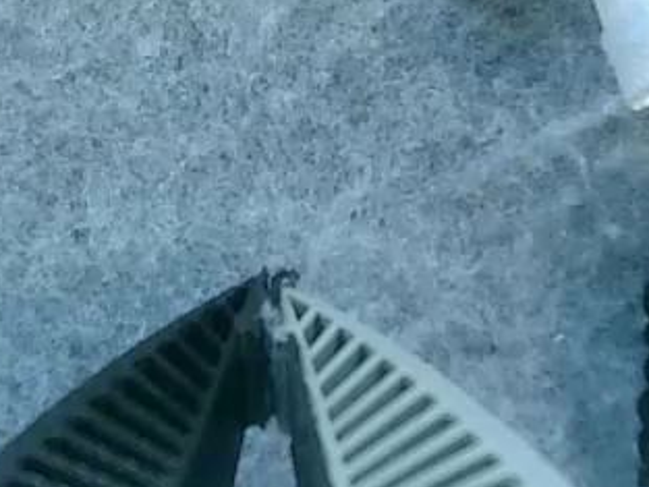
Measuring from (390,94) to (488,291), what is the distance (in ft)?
0.11

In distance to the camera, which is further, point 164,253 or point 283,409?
point 164,253

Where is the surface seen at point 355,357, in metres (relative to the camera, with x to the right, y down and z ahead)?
(0.004, 0.013, 0.110)

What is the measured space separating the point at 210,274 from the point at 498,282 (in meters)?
0.04

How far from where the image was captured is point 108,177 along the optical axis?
0.470ft

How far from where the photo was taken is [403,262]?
13.8 centimetres

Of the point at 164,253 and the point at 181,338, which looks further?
the point at 164,253

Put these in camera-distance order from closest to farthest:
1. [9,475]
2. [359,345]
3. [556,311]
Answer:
[9,475] → [359,345] → [556,311]

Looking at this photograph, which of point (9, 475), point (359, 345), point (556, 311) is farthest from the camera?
point (556, 311)

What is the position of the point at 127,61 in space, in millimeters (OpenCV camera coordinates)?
(-31, -29, 144)

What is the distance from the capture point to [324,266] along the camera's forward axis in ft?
0.46

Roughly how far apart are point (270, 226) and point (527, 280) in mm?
38

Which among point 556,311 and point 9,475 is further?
point 556,311

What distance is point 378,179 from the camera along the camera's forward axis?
13.9 centimetres

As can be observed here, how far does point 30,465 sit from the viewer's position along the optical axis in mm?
93

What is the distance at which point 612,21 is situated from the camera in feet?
0.38

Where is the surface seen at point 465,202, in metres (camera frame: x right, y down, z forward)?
(0.021, -0.006, 0.137)

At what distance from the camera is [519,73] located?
13.7cm

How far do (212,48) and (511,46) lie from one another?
1.79 inches

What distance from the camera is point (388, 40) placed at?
14.0 cm

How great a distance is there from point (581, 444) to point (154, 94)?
81mm

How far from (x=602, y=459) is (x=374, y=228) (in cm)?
4.5

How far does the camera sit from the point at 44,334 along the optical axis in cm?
14.2
